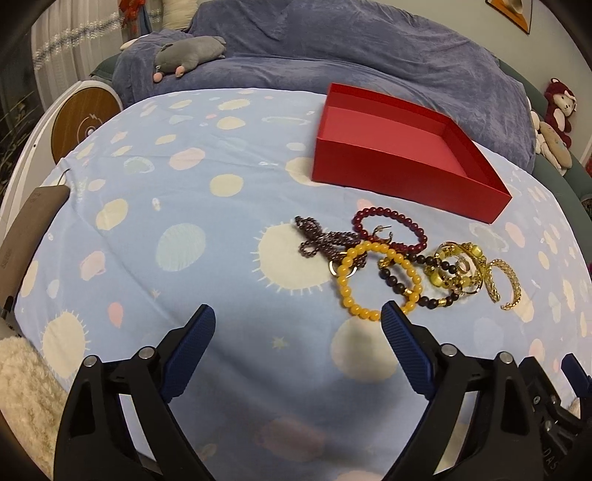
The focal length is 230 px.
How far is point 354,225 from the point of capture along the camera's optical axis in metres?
0.189

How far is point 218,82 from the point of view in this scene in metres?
0.730

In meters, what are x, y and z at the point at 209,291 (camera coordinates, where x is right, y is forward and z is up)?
(-0.061, 0.148, -0.035)

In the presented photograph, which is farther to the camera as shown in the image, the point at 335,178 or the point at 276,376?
the point at 335,178

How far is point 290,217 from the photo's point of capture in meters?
0.193

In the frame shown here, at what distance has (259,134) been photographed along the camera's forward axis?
0.281 m

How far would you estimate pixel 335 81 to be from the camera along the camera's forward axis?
709 millimetres

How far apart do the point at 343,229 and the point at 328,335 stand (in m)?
0.090

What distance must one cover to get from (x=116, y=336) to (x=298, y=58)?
4.301ft

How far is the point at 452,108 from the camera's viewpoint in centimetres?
69.8

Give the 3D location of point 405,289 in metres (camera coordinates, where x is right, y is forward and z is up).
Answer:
(0.081, 0.154, -0.037)

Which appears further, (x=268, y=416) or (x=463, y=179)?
(x=463, y=179)

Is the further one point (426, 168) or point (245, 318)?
point (426, 168)

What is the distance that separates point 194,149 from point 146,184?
0.255 ft

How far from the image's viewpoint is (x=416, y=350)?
7.3cm

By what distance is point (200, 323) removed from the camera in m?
0.096

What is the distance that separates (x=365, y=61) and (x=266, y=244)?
1.212 m

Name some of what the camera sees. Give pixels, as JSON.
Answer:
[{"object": "gold cuff", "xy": [505, 283]}, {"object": "grey plush toy", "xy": [189, 56]}, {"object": "dark red bead bracelet", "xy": [392, 229]}, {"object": "black bead bracelet", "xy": [422, 285]}, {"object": "empty red box", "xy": [403, 155]}, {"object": "purple bead string", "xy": [322, 241]}]
